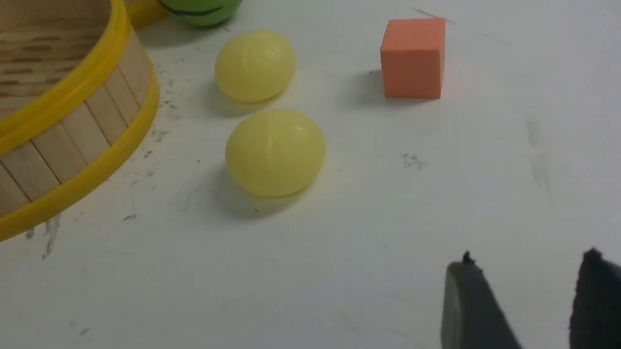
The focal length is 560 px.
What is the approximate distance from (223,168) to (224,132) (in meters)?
0.034

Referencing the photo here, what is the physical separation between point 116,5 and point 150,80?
5.1cm

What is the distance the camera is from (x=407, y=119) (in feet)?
1.079

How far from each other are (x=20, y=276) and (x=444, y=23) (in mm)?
275

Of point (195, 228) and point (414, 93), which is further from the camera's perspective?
point (414, 93)

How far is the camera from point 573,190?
27.1cm

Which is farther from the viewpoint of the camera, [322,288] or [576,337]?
[322,288]

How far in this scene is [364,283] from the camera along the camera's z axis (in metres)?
0.256

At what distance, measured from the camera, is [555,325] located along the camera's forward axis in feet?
0.741

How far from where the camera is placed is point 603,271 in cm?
10.1

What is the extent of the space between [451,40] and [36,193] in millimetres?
274

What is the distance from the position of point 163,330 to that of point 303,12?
277 mm

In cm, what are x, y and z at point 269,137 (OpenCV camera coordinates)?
(-2.1, -1.9, 28.7)

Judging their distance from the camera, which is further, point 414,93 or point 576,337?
point 414,93

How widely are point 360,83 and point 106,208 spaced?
0.174m

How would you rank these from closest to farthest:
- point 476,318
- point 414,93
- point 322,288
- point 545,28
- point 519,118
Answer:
point 476,318 → point 322,288 → point 519,118 → point 414,93 → point 545,28

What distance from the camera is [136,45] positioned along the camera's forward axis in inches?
14.49

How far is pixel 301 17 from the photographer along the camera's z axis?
0.435 m

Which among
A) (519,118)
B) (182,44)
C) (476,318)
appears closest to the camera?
(476,318)

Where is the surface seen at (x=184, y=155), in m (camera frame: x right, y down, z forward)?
(-0.078, -0.012, 0.345)

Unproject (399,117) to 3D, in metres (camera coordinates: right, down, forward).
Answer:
(0.052, -0.033, 0.331)

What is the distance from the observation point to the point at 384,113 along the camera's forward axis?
0.336 metres

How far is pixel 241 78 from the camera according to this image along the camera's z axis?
349 mm
